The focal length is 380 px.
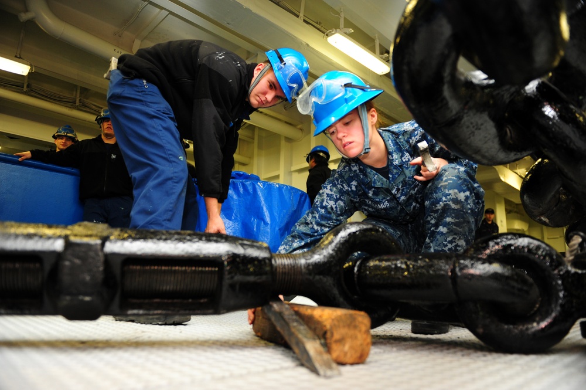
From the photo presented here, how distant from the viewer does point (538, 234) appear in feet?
48.5

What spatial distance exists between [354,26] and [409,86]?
19.5 ft

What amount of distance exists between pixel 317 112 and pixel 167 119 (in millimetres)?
726

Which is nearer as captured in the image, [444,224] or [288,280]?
[288,280]

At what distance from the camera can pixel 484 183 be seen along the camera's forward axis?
383 inches

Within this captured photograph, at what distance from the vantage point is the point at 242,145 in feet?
33.6

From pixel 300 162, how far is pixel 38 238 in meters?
7.90

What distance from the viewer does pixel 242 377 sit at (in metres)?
0.53

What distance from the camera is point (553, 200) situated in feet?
3.65

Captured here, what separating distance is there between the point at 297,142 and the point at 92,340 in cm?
803

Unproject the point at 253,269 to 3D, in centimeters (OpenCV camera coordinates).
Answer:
(-8, 14, 74)

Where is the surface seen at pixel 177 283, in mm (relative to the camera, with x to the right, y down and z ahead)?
(-210, 161, 695)

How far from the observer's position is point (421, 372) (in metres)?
0.59

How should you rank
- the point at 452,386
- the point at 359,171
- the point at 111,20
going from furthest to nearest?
the point at 111,20, the point at 359,171, the point at 452,386

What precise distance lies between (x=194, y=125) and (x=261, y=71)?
1.79ft

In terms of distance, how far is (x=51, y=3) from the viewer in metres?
5.34

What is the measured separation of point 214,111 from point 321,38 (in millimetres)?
3914

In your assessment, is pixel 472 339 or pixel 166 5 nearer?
pixel 472 339

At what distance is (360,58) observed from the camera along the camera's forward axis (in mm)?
5113

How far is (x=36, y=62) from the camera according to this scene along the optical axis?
6.54 m

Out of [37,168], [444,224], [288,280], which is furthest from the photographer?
[37,168]

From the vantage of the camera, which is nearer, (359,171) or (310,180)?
(359,171)

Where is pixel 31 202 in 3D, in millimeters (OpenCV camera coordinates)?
(-1782, 48, 2602)
